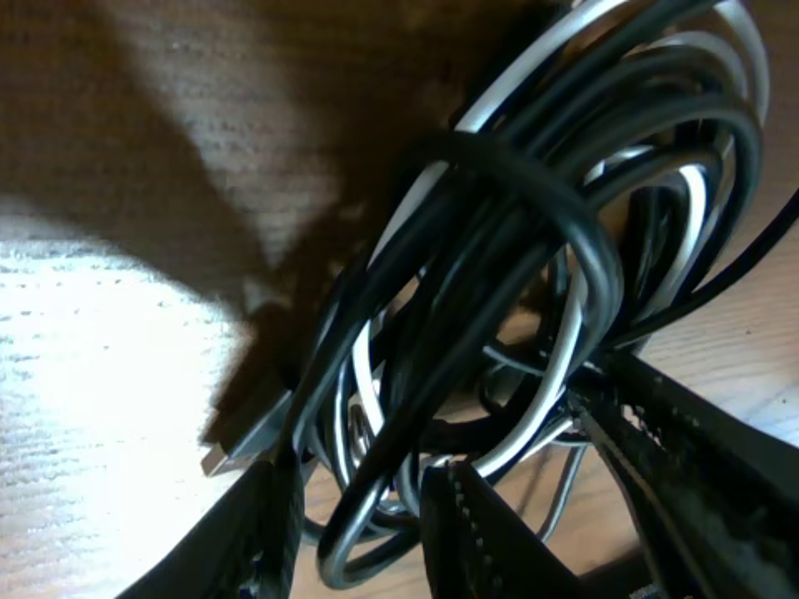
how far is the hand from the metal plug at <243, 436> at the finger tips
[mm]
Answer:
41 millimetres
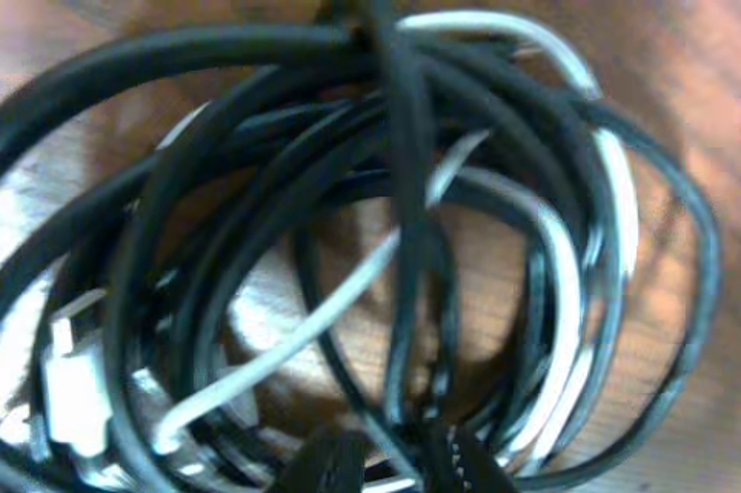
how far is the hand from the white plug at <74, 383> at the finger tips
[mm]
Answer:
57 millimetres
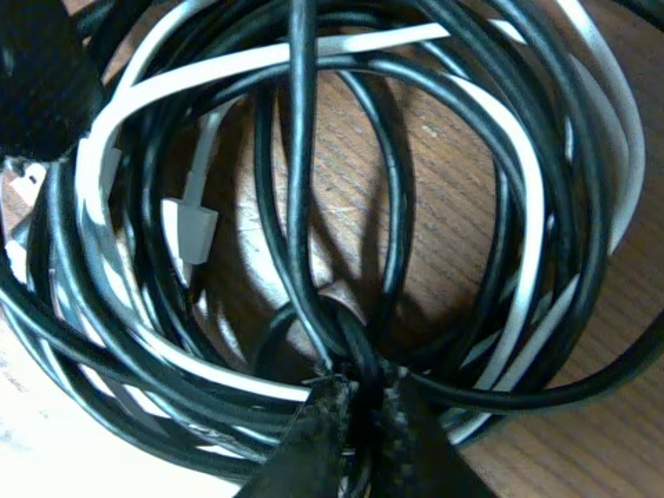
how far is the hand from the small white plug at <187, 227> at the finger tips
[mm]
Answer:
57 millimetres
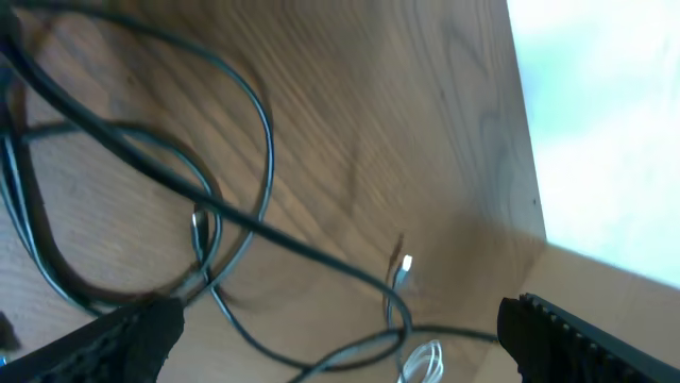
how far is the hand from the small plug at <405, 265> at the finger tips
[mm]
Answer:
325 millimetres
